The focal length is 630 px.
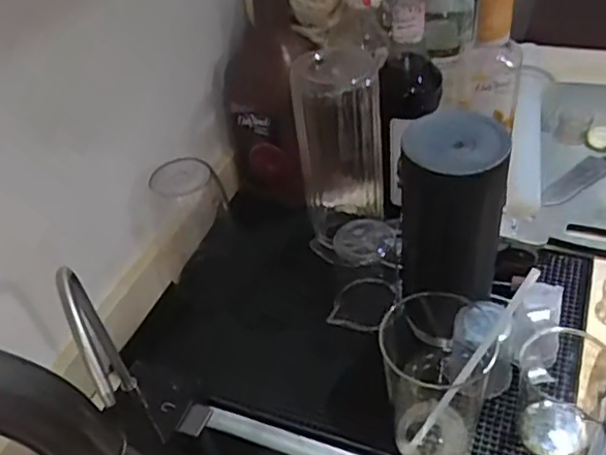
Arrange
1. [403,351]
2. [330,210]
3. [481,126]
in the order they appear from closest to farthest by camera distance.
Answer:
[481,126] → [403,351] → [330,210]

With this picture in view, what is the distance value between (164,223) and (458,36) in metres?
0.397

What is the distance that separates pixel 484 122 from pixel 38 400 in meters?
0.419

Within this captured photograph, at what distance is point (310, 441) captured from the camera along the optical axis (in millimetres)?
584

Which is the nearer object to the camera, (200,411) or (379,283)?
(200,411)

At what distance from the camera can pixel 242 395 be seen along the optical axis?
2.059ft

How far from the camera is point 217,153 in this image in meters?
0.779

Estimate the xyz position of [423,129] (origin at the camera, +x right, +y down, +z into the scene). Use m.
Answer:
(0.103, -0.083, 0.541)

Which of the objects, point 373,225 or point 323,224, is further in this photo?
point 323,224

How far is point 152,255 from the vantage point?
673 mm

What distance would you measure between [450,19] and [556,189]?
0.242 metres

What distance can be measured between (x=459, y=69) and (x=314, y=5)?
19.0 cm

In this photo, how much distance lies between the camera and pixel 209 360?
2.152ft

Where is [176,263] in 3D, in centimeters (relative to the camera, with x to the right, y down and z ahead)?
(-13.7, 3.9, 68.5)

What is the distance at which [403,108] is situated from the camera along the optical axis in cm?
67.0

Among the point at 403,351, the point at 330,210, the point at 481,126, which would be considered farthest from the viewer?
the point at 330,210

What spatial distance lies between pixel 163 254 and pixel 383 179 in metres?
0.256

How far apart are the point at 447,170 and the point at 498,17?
0.242 meters

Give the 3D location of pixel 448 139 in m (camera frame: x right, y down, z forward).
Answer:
(0.123, -0.075, 0.538)

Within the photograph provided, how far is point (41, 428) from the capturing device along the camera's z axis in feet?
0.775

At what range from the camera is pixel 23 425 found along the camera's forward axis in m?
0.232

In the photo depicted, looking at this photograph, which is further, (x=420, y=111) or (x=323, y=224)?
(x=323, y=224)

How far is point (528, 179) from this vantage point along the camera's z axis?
0.753 meters
